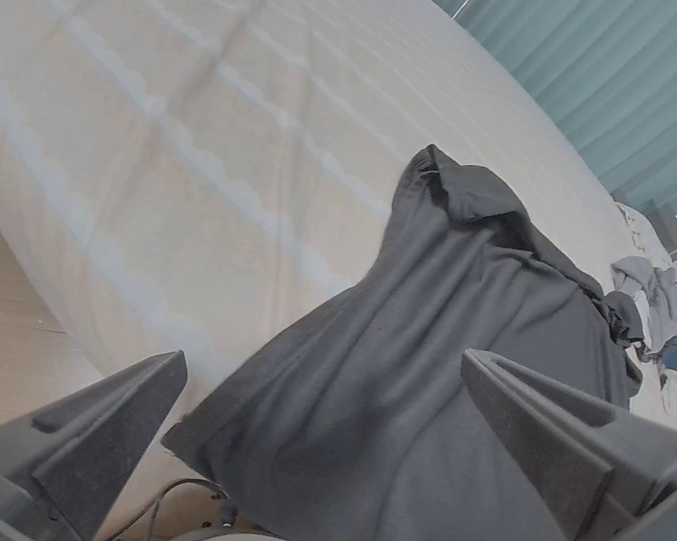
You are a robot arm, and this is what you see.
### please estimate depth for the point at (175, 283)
13.2 cm, roughly.

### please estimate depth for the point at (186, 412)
12.7 cm, roughly.

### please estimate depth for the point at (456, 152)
32.5 cm, roughly.

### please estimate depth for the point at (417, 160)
25.5 cm, roughly.

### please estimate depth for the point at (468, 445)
17.8 cm, roughly.

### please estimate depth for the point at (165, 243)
13.4 cm, roughly.

